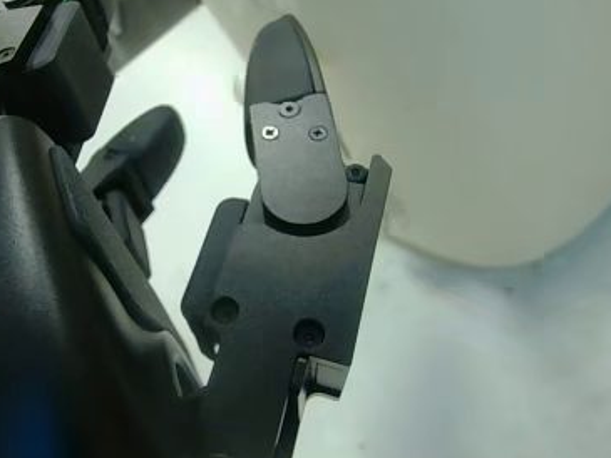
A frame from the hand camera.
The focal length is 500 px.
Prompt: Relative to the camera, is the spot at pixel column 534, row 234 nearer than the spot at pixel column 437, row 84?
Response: Nope

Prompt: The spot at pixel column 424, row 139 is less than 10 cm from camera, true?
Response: Nope

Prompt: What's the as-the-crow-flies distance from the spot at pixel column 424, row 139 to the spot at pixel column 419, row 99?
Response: 1.5 cm

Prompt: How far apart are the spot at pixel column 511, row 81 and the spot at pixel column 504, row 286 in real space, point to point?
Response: 9.7 cm

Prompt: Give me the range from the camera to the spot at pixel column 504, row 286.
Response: 22.4 cm

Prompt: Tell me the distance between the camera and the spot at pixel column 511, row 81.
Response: 15.7 cm

